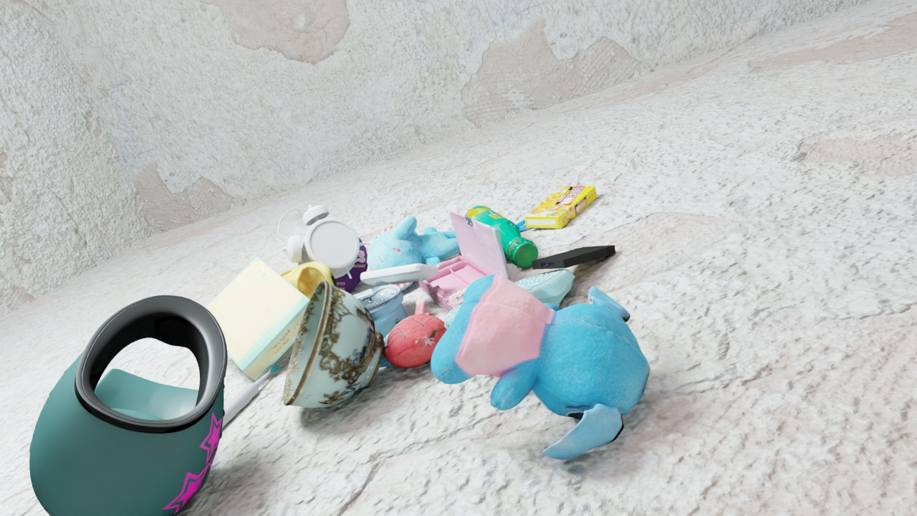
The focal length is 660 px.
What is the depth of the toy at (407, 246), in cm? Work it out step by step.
Endpoints: (367, 251), (458, 244)
True size ~ 16.3 cm
Size in pixels = sqrt((458 - 367)**2 + (251 - 244)**2) = 91 px
Distance from the camera = focal length * true size / size in pixels = 660 * 16.3 / 91 = 118.2 cm
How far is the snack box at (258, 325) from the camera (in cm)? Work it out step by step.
Endpoints: (298, 289), (229, 358)
True size ~ 15.5 cm
Size in pixels = sqrt((298 - 229)**2 + (358 - 289)**2) = 98 px
Distance from the camera = focal length * true size / size in pixels = 660 * 15.5 / 98 = 104.4 cm
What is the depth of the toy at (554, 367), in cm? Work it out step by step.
Endpoints: (464, 290), (630, 410)
True size ~ 19.4 cm
Size in pixels = sqrt((630 - 464)**2 + (410 - 290)**2) = 205 px
Distance from the camera = focal length * true size / size in pixels = 660 * 19.4 / 205 = 62.5 cm
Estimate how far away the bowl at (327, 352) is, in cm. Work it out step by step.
Endpoints: (336, 286), (302, 407)
True size ~ 15.7 cm
Size in pixels = sqrt((336 - 302)**2 + (407 - 286)**2) = 126 px
Distance from the camera = focal length * true size / size in pixels = 660 * 15.7 / 126 = 82.2 cm
